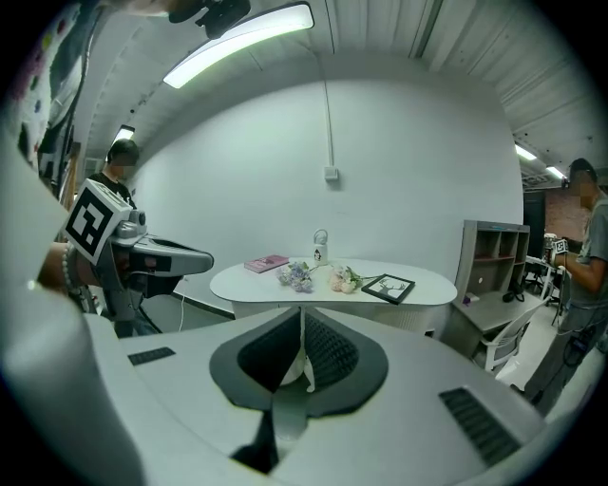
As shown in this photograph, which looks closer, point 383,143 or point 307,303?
point 307,303

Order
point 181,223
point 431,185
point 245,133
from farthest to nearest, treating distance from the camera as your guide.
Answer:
point 181,223 > point 245,133 > point 431,185

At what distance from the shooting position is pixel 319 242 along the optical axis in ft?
2.685

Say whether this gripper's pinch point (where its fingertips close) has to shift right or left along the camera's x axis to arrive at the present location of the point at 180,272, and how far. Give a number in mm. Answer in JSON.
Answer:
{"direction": "left", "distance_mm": 139}

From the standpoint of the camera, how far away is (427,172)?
73.7cm

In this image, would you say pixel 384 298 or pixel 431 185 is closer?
pixel 384 298

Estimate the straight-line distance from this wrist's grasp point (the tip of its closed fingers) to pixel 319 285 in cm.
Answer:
51.4

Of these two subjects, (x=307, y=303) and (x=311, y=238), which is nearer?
(x=307, y=303)

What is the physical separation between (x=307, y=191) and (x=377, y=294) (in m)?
0.765

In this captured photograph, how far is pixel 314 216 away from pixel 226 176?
33.82 inches

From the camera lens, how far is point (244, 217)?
3.621 ft

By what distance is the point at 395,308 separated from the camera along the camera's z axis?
1.658 feet

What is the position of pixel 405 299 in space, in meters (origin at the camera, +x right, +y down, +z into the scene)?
(0.351, 0.208, 0.427)

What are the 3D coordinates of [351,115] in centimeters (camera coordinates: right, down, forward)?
(32.7, -88.5, 79.9)

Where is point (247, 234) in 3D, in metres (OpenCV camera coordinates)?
(-0.471, -0.045, 1.118)

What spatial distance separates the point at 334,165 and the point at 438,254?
0.951 meters

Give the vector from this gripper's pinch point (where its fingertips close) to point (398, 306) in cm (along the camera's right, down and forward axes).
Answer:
(32.1, 17.0, 30.6)

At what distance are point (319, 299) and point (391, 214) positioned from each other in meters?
0.726

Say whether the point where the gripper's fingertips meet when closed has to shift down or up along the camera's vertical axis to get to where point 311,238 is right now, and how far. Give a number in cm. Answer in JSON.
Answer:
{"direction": "up", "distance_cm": 6.5}

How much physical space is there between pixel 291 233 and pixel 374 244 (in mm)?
581

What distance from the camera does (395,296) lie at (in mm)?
440

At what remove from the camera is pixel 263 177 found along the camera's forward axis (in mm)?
1019

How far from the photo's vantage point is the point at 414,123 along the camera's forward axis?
2.282 feet

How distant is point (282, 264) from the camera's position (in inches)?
33.47

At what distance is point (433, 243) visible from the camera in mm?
790

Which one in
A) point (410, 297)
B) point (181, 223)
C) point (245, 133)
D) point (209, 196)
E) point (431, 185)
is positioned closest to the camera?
point (410, 297)

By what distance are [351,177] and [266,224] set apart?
69.5cm
